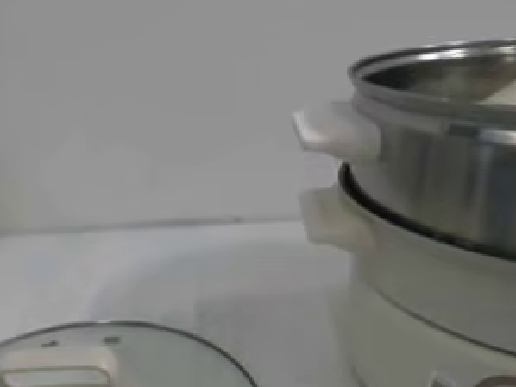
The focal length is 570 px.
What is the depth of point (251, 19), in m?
0.62
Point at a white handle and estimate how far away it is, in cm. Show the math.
Position in the image: (337, 132)
Edge pixels: (297, 133), (380, 133)
Size in pixels = 380 - 297 = 83 px
True size ≈ 4.9 cm
Depth = focal length · true size / size in pixels = 570 · 4.9 / 83 = 33.7 cm
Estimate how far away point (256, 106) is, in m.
0.66
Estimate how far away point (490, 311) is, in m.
0.29
